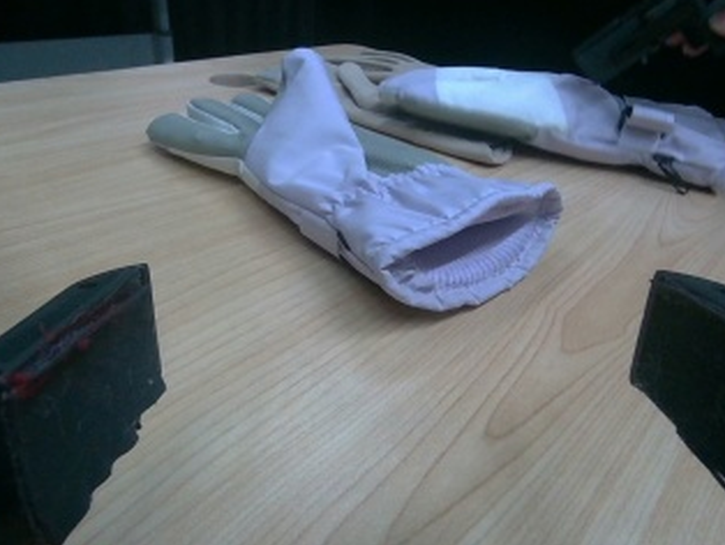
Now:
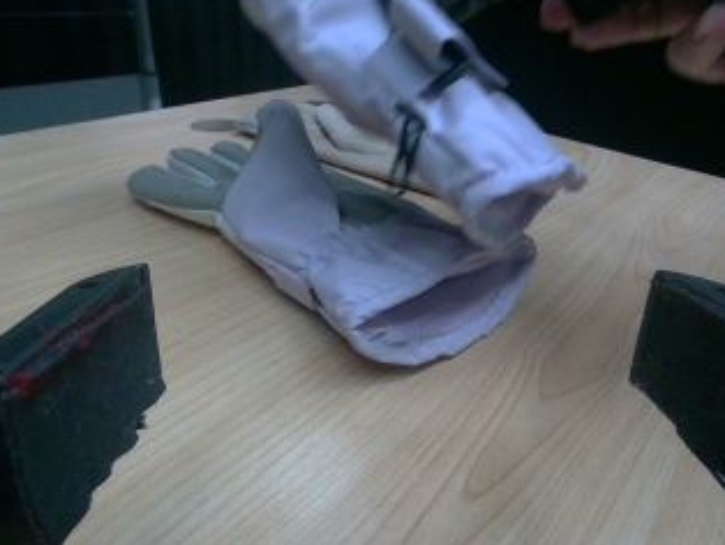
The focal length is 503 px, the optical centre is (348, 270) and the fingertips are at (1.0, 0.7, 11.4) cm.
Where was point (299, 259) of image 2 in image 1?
[325, 204]
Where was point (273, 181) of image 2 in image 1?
[298, 129]
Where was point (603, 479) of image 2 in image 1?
[623, 428]
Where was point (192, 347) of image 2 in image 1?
[215, 287]
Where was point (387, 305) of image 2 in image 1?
[417, 246]
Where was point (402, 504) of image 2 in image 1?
[425, 441]
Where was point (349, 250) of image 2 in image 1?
[377, 196]
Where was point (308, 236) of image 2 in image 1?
[334, 183]
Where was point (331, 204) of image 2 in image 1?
[357, 152]
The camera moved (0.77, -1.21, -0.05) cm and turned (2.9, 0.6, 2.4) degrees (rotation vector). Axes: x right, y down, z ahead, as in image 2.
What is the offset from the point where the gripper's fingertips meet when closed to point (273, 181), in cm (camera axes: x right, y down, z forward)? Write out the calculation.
In image 1: (298, 129)
Lens distortion: small
With the camera's turn undone = (298, 129) rotated by (-2.9, -0.6, -2.4) degrees = (288, 158)
Shift in y = 158 - 181 = -23 px
Pixels from centre = 158 - 270 = -112 px
Depth = (focal length * move down - pixels from centre * move ahead) / shift = (503 * (-1.21) - (-112) * (-0.05)) / (-23) = (-608.63 - 5.6) / (-23) = -614.23 / (-23) = 26.7 cm
Right of the camera = (x - centre x) * depth / focal length = (273 - 348) * 26.7 / 503 = -4.0 cm
Down from the camera = (y - centre y) * depth / focal length = (181 - 270) * 26.7 / 503 = -4.7 cm
Offset = (right, down, depth) - fingertips = (-4.0, -4.7, 26.7) - (1.0, 0.7, 11.4) = (-5.0, -5.4, 15.3) cm
Between the fingers? no
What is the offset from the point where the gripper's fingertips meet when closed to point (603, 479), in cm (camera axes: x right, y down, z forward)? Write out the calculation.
In image 1: (623, 428)
Lens distortion: small
With the camera's turn undone = (623, 428) rotated by (-2.9, -0.6, -2.4) degrees = (628, 444)
Shift in y = 444 - 479 = -35 px
Pixels from centre = 444 - 270 = 174 px
Depth = (focal length * move down - pixels from centre * move ahead) / shift = (503 * (-1.21) - 174 * (-0.05)) / (-35) = (-608.63 - (-8.7)) / (-35) = -599.93 / (-35) = 17.1 cm
Right of the camera: about 8.8 cm
Down from the camera: about 7.2 cm
Offset = (right, down, depth) - fingertips = (8.8, 7.2, 17.1) - (1.0, 0.7, 11.4) = (7.8, 6.5, 5.7) cm
Between the fingers? no
